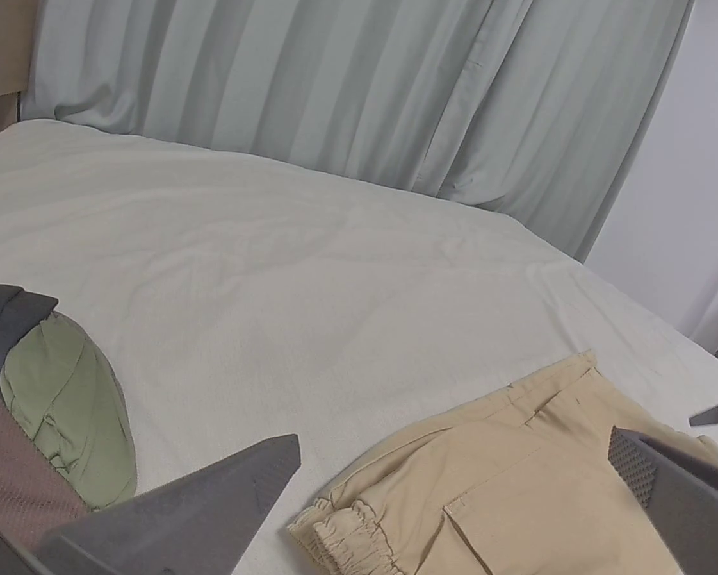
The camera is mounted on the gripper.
(1) What is the distance between the camera and the spot at (695,159)?
[A] 1181 mm [B] 539 mm [C] 2588 mm
Solution: A
(2) Does the camera see the spot at (662,166) from a shorter distance than the spot at (291,562)?
[A] No [B] Yes
Solution: A
(3) The spot at (158,351) vs the spot at (492,223), which is nearer the lens?
[A] the spot at (492,223) [B] the spot at (158,351)
Solution: B
(4) Assess if the spot at (695,7) is at a larger distance from the camera than the spot at (175,195).
[A] Yes [B] No
Solution: A
